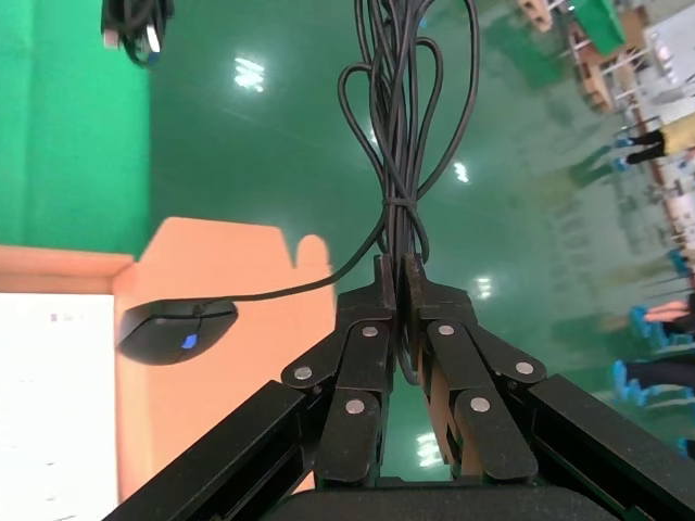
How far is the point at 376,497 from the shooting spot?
6.6 centimetres

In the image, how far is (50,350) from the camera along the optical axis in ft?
1.314

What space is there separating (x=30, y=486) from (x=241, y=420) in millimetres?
391

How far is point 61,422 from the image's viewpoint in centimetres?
39.3

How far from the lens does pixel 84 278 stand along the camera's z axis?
427 mm

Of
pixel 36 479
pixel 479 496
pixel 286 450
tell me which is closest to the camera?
pixel 479 496

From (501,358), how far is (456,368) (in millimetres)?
12

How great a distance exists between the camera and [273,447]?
8.8 cm

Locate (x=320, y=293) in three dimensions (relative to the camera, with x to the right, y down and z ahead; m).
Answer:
(-0.033, 0.041, 0.592)

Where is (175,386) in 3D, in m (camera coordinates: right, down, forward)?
(-0.158, 0.116, 0.440)

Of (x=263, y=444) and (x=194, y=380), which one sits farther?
(x=194, y=380)

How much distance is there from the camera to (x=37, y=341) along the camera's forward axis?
15.58 inches

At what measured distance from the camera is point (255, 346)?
0.504 m

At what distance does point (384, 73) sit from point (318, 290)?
452 mm

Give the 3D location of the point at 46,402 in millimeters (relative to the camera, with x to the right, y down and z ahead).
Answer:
(-244, 115, 390)

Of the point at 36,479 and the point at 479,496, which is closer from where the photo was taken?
the point at 479,496

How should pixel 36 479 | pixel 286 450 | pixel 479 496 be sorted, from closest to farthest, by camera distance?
pixel 479 496 → pixel 286 450 → pixel 36 479

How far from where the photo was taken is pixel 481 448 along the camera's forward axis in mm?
77

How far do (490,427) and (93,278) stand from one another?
0.432 meters

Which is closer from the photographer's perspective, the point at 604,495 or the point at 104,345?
the point at 604,495

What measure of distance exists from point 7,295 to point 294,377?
38.7 centimetres

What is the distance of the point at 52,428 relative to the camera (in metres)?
0.389

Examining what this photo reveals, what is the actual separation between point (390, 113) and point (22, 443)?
15.64 inches
